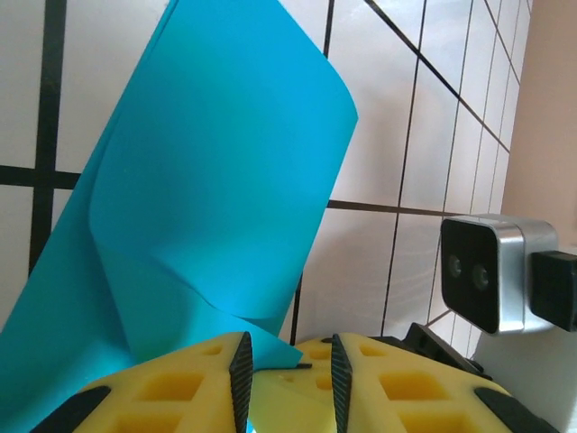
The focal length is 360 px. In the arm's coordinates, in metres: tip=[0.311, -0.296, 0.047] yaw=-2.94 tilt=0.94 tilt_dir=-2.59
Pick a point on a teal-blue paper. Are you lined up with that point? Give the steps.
Teal-blue paper: at (178, 245)
Going straight down, the gripper lands at: (200, 310)
Error right in the picture ≈ -0.007 m
Error up in the picture ≈ 0.023 m
Picture right, in the arm's axes = (cos(yaw), sin(yaw)) = (cos(-2.94), sin(-2.94)) = (-0.980, -0.200)
Picture up, in the arm's axes = (-sin(yaw), cos(yaw)) = (0.200, -0.980)
Move = error right × picture right + error up × picture up = -0.007 × (-0.980, -0.200) + 0.023 × (0.200, -0.980) = (0.011, -0.021) m
New position = tip + move = (0.311, -0.296) + (0.011, -0.021) = (0.322, -0.317) m
Distance to move = √(0.011² + (-0.021)²) = 0.024 m
Lined up (within 0.02 m)? 0.024 ≥ 0.02, so no
